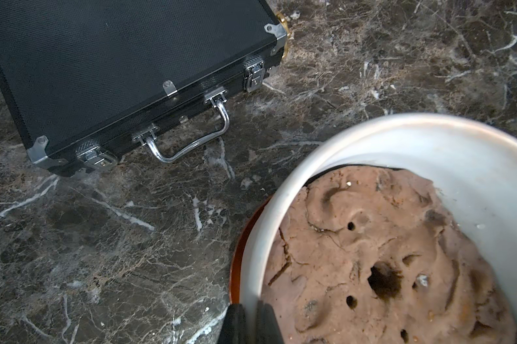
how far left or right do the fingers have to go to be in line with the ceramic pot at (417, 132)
right 92mm
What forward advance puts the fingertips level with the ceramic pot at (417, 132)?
59mm
